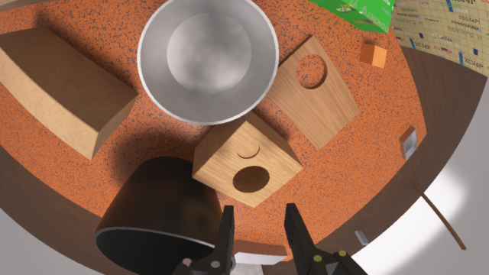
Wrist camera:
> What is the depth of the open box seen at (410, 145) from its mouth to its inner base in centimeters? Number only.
1.5
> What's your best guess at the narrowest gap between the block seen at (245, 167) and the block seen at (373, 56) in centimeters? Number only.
16.8
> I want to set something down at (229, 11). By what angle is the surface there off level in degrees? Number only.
73
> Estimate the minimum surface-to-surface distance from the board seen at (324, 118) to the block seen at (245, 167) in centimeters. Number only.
2.6
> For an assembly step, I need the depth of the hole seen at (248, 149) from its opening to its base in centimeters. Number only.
0.3
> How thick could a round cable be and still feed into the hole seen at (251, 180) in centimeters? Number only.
4.6
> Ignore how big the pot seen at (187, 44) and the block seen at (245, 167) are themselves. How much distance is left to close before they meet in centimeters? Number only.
0.5
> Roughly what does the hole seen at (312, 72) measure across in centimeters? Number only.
4.7
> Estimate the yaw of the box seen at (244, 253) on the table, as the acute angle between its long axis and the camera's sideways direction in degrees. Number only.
35
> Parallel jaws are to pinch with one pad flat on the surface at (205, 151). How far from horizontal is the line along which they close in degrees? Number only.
0
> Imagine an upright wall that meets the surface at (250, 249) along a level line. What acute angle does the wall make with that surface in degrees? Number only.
1
